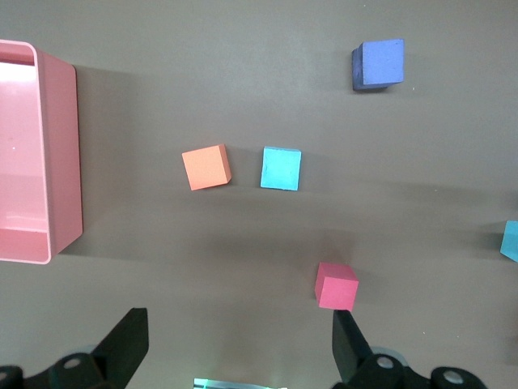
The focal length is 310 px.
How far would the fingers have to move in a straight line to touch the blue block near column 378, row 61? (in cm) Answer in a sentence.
The blue block near column 378, row 61 is located 42.6 centimetres from the end effector's fingertips.

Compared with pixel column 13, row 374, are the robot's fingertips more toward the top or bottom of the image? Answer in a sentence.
The robot's fingertips are nearer the top of the image than pixel column 13, row 374.

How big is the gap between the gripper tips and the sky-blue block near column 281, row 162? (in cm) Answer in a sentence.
Right now, the sky-blue block near column 281, row 162 is 34.2 centimetres from the gripper tips.

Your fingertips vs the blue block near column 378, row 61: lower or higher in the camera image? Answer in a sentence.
In the camera image, the fingertips appear lower than the blue block near column 378, row 61.

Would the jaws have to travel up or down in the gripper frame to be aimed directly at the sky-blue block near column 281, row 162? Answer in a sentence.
To aim directly at the sky-blue block near column 281, row 162, the end effector must shift, in its own frame, up.

